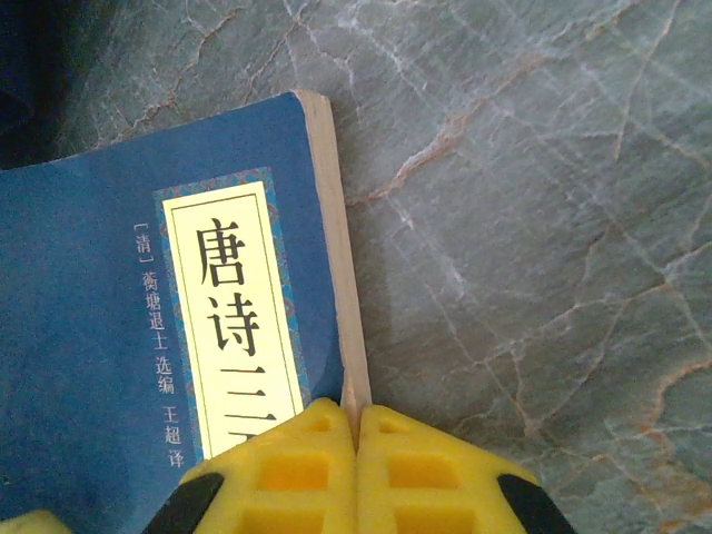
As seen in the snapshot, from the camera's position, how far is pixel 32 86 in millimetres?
141

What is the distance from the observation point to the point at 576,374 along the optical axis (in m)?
0.074

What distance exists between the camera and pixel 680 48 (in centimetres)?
6.1

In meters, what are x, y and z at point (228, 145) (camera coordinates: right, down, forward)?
(-0.027, -0.025, 0.090)

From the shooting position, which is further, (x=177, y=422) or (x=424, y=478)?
(x=177, y=422)

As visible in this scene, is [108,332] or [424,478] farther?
[108,332]

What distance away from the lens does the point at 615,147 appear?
0.217 ft

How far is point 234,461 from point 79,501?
95 mm

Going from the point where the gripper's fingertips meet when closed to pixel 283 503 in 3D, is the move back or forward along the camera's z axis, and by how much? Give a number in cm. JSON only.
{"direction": "back", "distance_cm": 3.5}

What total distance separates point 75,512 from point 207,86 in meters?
0.128

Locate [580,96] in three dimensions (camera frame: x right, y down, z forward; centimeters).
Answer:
(3.4, -2.6, 6.8)

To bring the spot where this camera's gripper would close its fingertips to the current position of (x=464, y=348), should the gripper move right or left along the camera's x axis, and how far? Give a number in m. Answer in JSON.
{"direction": "right", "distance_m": 0.019}

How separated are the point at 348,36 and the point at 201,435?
0.315 ft

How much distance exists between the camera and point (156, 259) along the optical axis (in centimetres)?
10.4

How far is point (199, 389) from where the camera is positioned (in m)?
0.103

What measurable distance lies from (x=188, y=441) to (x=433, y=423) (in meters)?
0.061

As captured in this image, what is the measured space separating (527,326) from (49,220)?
122 mm

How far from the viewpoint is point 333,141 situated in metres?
0.088

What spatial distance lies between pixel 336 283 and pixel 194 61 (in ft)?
0.226

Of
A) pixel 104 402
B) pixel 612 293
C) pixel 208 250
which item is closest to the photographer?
pixel 612 293

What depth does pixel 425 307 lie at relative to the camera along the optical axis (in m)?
0.086

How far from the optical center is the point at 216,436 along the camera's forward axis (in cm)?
10.3

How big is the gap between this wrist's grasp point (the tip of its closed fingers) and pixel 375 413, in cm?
1.1

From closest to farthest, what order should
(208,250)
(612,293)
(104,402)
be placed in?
(612,293) < (208,250) < (104,402)

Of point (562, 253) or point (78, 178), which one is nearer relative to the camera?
point (562, 253)

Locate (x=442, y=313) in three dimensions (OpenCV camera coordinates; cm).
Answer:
(1.6, 1.0, 8.4)

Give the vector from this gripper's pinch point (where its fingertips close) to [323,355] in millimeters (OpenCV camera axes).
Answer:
(-8, -17, -5)
